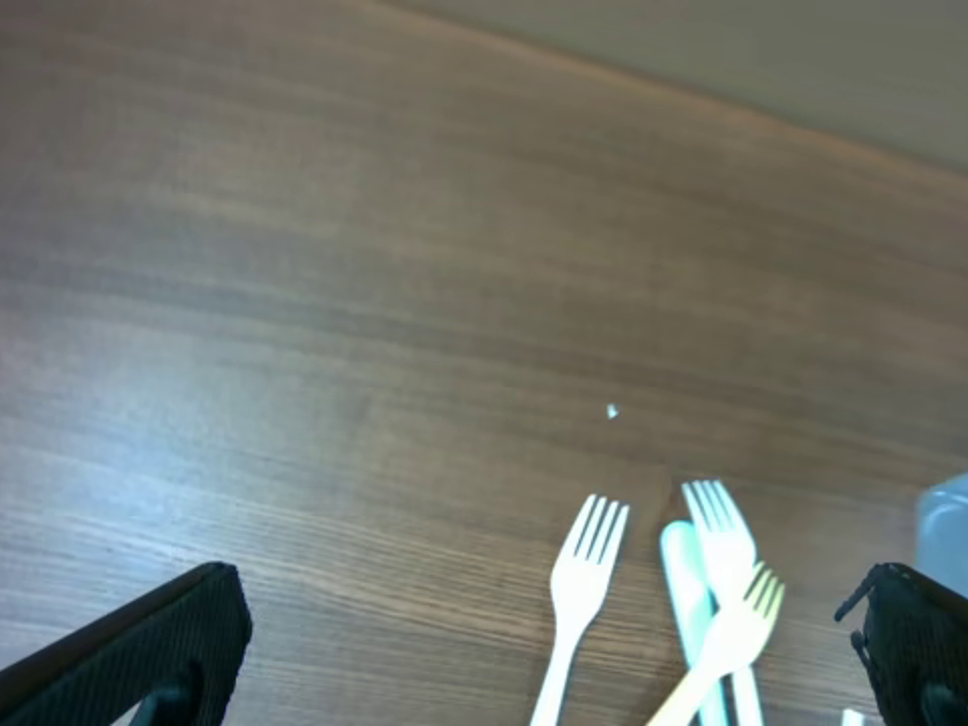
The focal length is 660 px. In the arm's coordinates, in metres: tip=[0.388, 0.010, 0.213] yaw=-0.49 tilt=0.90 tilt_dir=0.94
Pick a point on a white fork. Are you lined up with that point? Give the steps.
White fork: at (587, 557)
Where the gripper would land if it went straight down: (467, 641)
Error right in the picture ≈ 0.056 m
Error up in the picture ≈ 0.039 m
Picture right, in the arm's axes = (cos(yaw), sin(yaw)) = (cos(-0.49), sin(-0.49)) = (0.882, -0.471)
Picture up, in the arm's axes = (-sin(yaw), cos(yaw)) = (0.471, 0.882)
Move = error right × picture right + error up × picture up = 0.056 × (0.882, -0.471) + 0.039 × (0.471, 0.882) = (0.068, 0.008) m
Target = tip + move = (0.388, 0.010) + (0.068, 0.008) = (0.456, 0.018) m
Length of the move = √(0.068² + 0.008²) = 0.068 m
Lined up (within 0.02 m)? 0.068 ≥ 0.02, so no
